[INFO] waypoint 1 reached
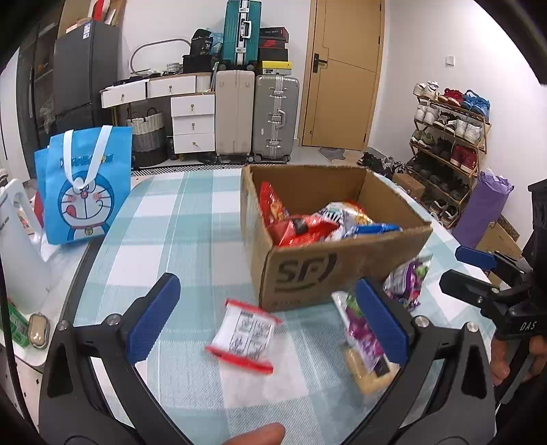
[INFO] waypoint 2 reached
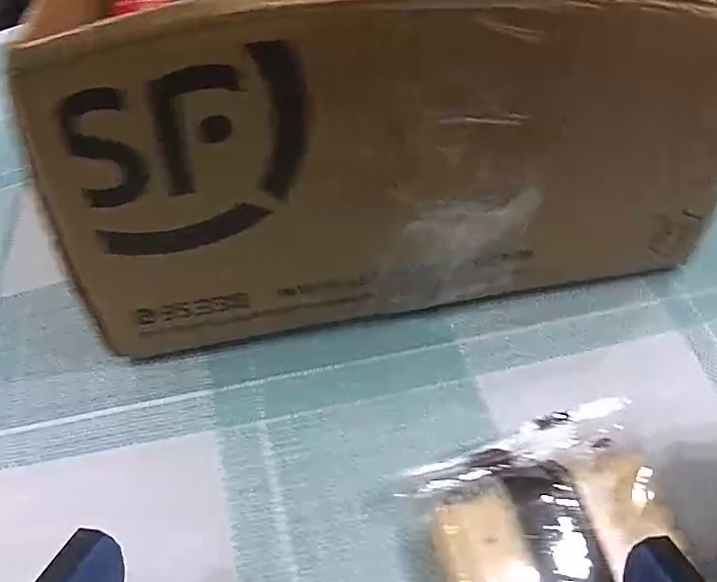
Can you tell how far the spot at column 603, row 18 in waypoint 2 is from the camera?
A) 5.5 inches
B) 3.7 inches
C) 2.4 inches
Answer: A
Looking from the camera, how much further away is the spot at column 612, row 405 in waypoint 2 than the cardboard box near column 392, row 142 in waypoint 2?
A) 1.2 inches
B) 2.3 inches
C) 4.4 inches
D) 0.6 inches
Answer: A
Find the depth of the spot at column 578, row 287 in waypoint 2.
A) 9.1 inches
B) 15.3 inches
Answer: A
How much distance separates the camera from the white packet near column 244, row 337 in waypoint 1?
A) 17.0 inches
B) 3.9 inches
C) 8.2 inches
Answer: C
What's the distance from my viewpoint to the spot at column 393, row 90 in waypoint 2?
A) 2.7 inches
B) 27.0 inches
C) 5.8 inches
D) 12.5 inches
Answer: C
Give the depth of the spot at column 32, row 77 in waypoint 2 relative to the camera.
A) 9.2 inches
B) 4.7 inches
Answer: B
